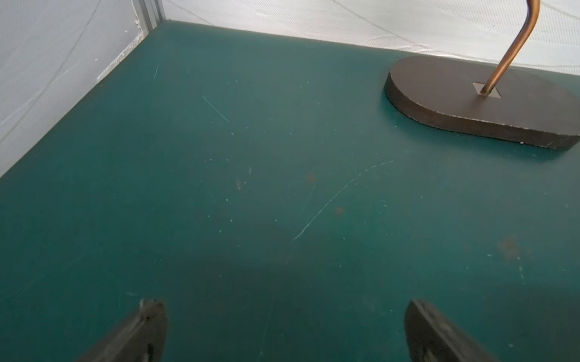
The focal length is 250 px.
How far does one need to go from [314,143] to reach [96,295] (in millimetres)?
195

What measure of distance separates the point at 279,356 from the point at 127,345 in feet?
0.308

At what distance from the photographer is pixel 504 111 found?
26.3 cm

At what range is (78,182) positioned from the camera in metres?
0.202

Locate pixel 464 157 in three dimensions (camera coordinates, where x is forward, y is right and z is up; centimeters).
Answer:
(24.8, 17.0, 2.2)

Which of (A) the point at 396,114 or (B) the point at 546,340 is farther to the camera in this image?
(A) the point at 396,114

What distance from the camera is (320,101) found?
284 millimetres

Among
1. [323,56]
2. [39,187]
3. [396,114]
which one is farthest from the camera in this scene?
[323,56]

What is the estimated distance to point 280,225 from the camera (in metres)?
0.192

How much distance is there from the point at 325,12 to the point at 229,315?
368mm

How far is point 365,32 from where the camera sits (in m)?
0.363

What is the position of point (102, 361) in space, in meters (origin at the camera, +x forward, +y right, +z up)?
(0.069, -0.050, -0.045)

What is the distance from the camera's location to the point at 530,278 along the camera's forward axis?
0.599ft

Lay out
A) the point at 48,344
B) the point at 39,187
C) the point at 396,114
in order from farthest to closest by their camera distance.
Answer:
the point at 396,114 → the point at 39,187 → the point at 48,344

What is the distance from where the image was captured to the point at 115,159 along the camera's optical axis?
0.714 feet

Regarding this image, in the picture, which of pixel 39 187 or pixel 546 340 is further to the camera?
pixel 39 187

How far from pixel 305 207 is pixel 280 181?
0.030m

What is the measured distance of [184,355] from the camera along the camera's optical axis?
0.142m

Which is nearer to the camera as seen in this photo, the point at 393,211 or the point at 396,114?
the point at 393,211

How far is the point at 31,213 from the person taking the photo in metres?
0.183

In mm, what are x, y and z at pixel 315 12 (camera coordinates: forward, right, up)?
(354, 36, 225)

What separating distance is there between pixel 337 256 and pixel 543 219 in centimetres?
17.8

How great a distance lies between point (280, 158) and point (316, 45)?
0.710 feet
